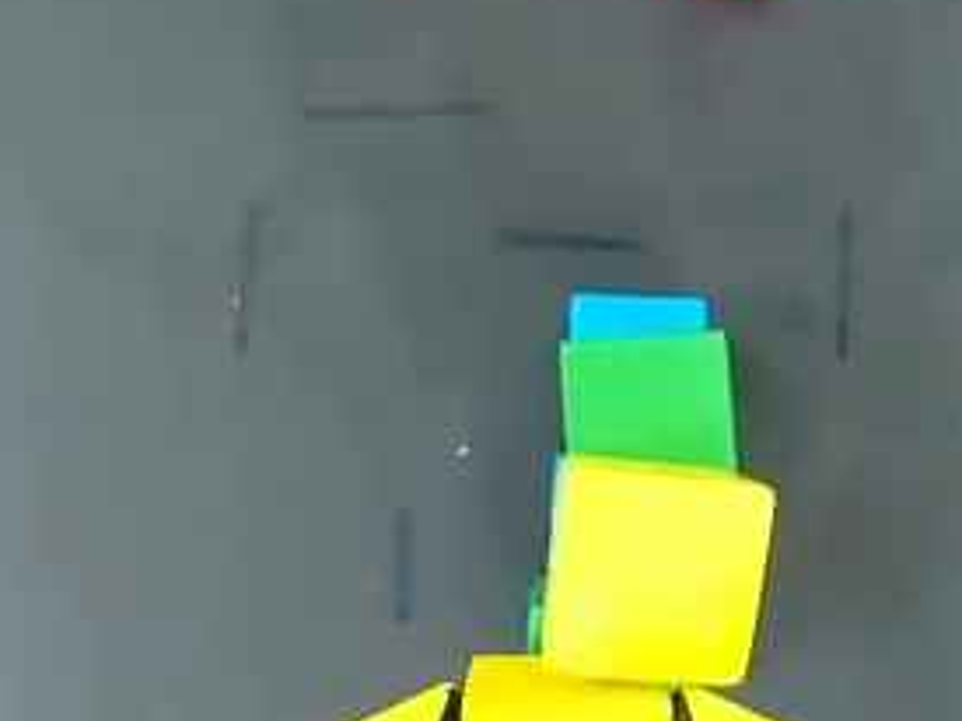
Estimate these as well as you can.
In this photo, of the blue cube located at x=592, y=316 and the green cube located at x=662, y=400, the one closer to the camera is the green cube.
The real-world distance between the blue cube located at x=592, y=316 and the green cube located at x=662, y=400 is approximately 0.037 m.
